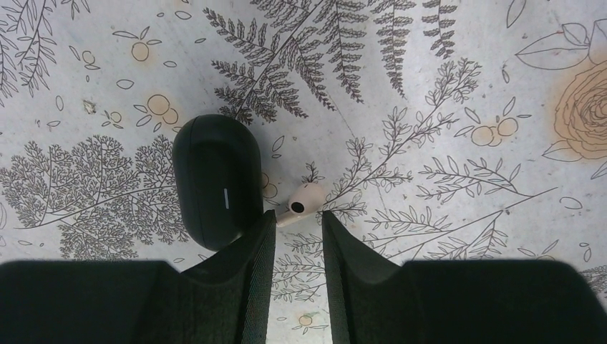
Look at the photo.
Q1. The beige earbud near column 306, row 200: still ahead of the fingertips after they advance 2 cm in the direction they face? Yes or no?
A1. No

